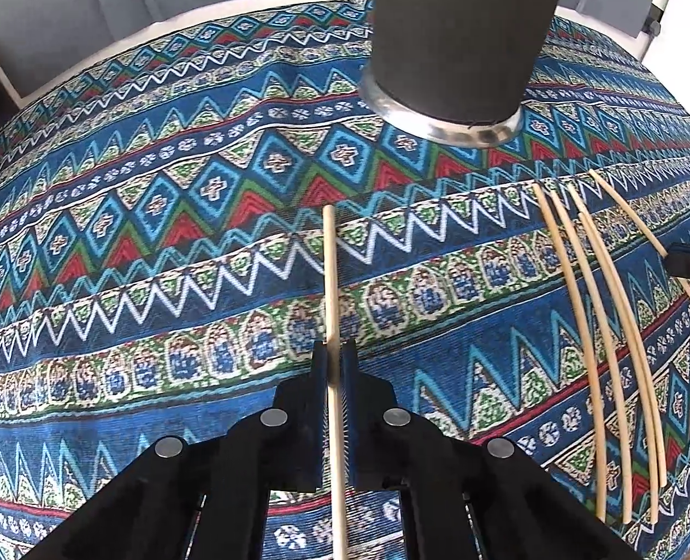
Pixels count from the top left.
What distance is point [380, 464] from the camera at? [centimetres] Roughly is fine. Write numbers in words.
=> Seven centimetres.
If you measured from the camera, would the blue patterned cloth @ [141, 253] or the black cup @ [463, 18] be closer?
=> The black cup.
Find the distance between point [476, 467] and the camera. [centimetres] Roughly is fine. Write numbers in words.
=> Seven centimetres.
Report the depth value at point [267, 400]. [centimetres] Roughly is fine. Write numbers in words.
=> Twelve centimetres.
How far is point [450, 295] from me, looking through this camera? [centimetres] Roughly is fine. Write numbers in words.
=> Fourteen centimetres.
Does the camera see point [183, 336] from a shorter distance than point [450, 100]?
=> Yes.
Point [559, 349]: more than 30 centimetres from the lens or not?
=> No.
